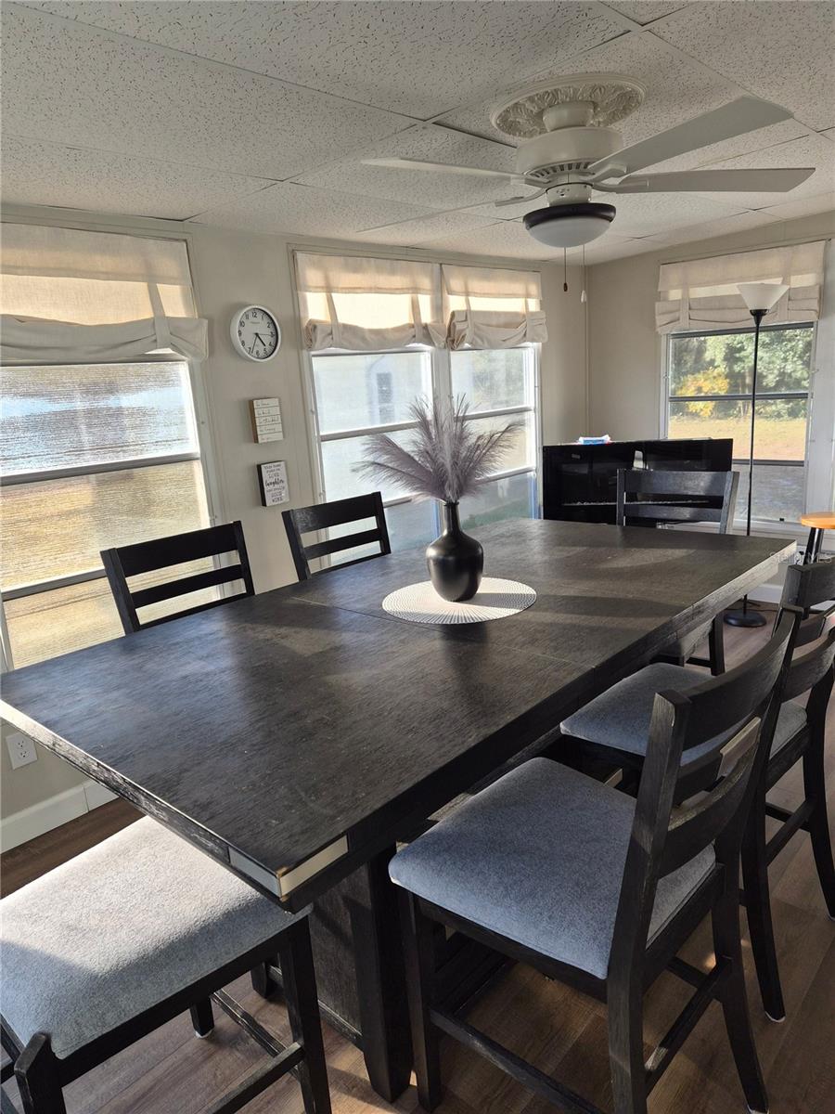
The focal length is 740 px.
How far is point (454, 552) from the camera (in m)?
1.84
